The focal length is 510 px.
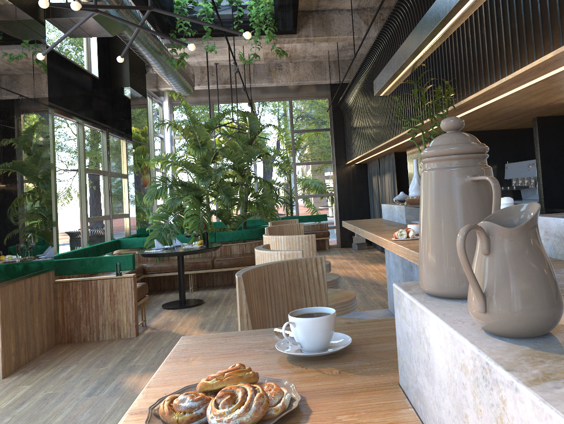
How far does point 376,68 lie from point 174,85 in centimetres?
382

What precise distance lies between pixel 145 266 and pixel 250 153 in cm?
254

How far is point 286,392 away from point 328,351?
0.23 metres

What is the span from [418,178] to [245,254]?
14.8 ft

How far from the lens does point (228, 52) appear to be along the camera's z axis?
10.0m

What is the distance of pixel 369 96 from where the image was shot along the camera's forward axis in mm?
8746

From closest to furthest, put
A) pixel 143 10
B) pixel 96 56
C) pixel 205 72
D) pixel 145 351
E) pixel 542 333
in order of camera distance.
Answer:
pixel 542 333, pixel 145 351, pixel 143 10, pixel 96 56, pixel 205 72

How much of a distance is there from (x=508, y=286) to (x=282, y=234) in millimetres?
3701

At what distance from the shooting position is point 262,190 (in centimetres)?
1278

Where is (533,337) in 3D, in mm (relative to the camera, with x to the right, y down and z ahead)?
(227, 113, 455)

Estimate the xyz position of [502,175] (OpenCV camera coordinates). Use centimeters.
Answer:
(284, -46, 641)

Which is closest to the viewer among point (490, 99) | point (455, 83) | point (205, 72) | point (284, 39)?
point (490, 99)

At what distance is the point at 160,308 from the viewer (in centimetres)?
698

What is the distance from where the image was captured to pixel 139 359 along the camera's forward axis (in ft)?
15.7

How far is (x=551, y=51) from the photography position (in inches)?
108

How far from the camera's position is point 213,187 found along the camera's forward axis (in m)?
9.09

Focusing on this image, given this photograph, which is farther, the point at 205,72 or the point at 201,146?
the point at 205,72

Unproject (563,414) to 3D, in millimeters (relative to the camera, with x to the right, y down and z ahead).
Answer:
(169, 122, 306)

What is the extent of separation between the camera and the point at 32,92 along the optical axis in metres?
5.21

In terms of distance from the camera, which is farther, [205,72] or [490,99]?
[205,72]

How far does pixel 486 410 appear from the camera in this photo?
0.43 metres

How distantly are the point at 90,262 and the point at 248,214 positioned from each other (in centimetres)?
362

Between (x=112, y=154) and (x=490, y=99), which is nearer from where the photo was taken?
(x=490, y=99)
